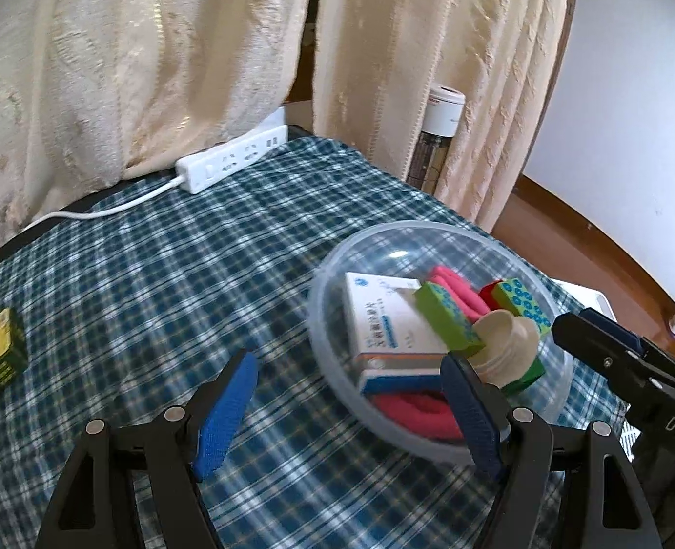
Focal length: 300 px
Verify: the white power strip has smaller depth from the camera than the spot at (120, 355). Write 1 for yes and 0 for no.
0
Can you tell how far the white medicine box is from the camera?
202 mm
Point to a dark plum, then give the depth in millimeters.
Not in frame
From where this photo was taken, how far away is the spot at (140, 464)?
58 mm
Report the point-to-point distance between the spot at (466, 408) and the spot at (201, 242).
284 mm
